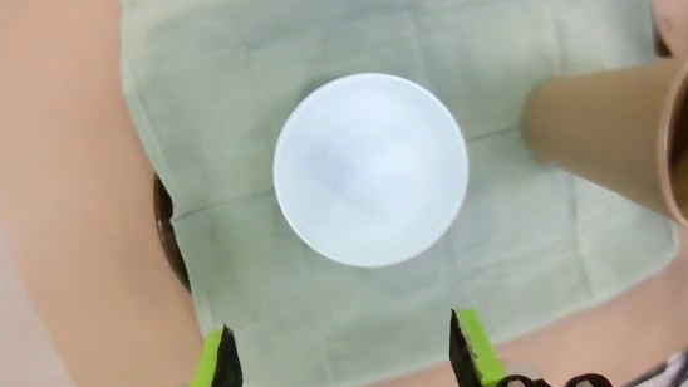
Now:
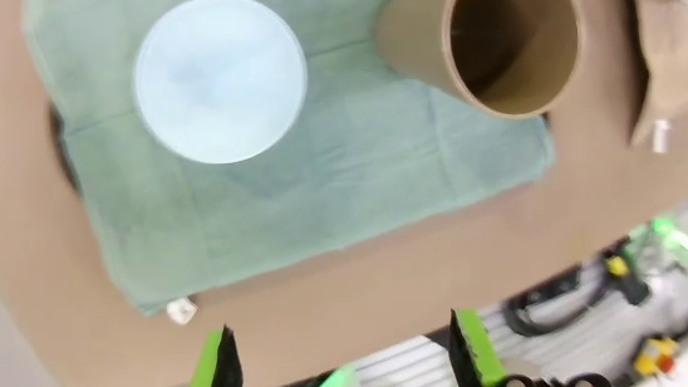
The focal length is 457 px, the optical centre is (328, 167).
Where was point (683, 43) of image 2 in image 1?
out of view
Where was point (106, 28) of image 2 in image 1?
[226, 98]
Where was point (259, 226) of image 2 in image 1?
[387, 328]
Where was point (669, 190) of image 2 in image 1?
out of view
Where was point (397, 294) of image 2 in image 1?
out of view
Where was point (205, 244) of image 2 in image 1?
[325, 346]
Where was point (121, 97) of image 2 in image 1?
[240, 179]
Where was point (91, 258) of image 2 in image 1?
[186, 352]
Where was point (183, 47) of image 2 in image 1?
[329, 129]
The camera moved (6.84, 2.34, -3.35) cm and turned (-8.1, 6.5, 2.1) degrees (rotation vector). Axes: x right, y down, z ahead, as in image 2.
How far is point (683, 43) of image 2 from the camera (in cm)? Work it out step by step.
Match in image 1: out of view, so can't triangulate
Depth by eye ≈ 40.9 cm
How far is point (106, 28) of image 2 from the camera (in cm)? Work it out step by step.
Match in image 1: (226, 98)
Lens distortion: too large to triangulate
Depth by eye ≈ 31.2 cm
